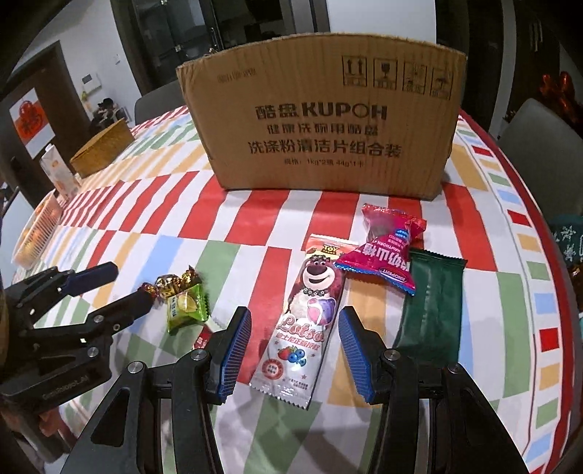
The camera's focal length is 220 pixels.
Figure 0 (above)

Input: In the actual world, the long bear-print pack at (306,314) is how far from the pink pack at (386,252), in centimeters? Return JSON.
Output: {"value_cm": 6.6}
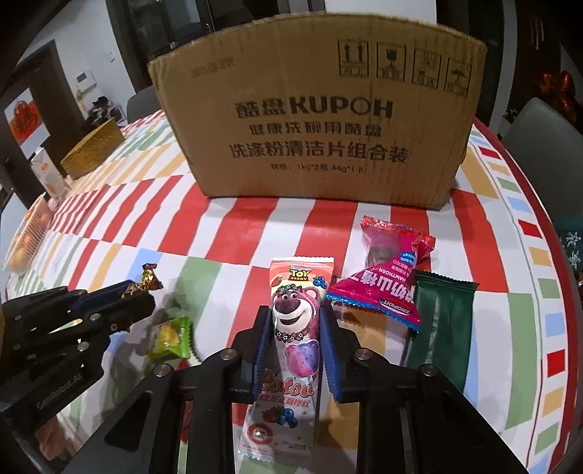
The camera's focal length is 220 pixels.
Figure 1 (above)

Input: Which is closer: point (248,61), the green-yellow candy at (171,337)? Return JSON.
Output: {"value": "point (248,61)"}
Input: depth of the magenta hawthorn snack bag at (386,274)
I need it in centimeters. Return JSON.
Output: {"value_cm": 11.5}
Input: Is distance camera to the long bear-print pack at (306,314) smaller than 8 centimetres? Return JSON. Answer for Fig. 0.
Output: {"value": false}
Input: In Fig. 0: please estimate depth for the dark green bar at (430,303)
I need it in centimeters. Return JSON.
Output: {"value_cm": 13.2}
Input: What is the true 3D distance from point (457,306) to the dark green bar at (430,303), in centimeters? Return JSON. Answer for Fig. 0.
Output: {"value_cm": 2.4}
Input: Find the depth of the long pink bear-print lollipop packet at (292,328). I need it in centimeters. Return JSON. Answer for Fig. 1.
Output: {"value_cm": 11.3}
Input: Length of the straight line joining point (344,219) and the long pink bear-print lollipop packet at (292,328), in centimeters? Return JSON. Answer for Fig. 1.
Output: {"value_cm": 10.4}
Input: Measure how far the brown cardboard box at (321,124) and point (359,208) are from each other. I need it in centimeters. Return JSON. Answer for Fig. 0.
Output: {"value_cm": 8.5}
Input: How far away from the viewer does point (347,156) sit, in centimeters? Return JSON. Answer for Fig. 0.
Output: {"value_cm": 17.8}
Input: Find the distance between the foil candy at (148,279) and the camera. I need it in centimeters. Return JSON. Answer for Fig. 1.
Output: {"value_cm": 13.1}
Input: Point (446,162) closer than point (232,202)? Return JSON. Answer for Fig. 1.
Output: {"value": true}
